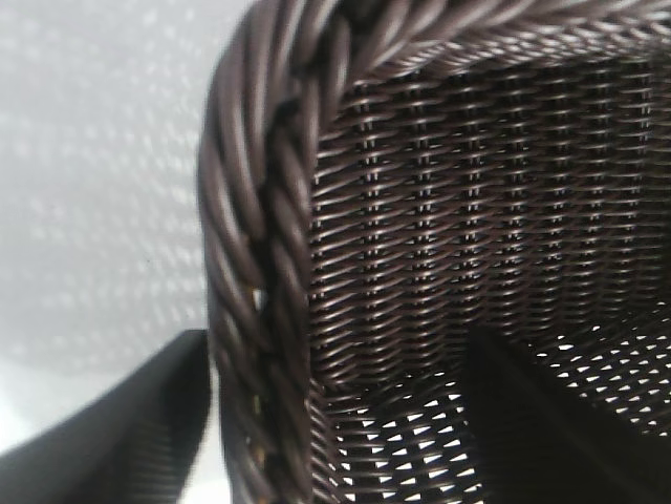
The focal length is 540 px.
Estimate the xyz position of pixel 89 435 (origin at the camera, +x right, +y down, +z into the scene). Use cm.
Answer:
(-3.5, 2.7, 7.6)

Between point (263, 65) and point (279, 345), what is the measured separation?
56mm

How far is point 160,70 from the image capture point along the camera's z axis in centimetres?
17.9

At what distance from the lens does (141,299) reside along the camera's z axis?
19.9 cm

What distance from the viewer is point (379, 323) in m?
0.224

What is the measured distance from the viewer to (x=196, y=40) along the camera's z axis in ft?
0.589

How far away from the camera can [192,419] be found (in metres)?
0.108

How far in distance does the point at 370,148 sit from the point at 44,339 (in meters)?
0.134

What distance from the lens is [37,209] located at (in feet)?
0.582

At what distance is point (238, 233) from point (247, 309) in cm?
1.6

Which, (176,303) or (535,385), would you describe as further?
(176,303)

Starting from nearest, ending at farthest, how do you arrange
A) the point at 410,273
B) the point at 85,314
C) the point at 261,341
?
1. the point at 261,341
2. the point at 85,314
3. the point at 410,273

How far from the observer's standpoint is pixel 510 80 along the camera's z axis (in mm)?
213

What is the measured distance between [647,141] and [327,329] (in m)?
0.164

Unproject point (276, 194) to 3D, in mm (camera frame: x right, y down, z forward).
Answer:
(-13, -8, 103)

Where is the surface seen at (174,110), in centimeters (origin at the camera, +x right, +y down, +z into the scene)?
(-5.7, -4.3, 18.4)

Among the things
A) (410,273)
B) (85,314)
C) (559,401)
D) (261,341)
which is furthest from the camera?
(410,273)

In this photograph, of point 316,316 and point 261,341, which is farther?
point 316,316

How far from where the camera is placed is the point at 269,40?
0.095 m

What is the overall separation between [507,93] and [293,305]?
14.7cm

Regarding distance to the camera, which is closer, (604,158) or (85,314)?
(85,314)

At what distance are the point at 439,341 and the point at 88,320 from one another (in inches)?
5.58

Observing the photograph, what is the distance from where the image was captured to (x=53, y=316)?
18.9 centimetres
